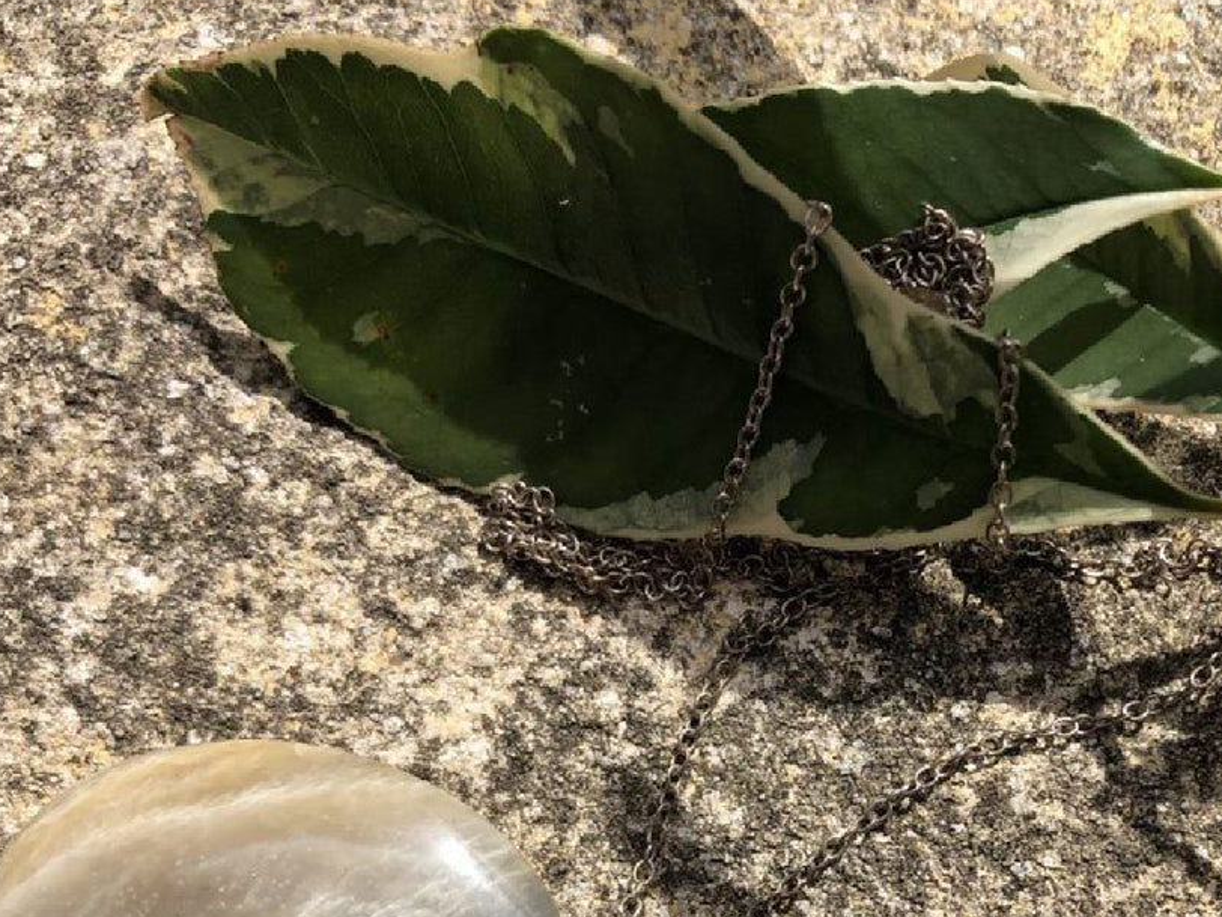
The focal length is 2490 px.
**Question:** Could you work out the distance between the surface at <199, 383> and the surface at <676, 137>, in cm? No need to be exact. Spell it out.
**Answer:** Four centimetres

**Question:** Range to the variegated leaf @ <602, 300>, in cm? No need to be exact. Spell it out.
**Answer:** Sixteen centimetres

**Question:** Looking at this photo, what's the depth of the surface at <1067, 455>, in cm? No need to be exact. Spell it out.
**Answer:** Sixteen centimetres

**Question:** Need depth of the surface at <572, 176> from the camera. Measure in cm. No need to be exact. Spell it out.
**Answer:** Sixteen centimetres

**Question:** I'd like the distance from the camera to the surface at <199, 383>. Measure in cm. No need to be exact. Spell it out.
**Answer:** Seventeen centimetres

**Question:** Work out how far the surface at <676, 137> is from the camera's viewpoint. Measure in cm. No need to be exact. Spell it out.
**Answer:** Fifteen centimetres

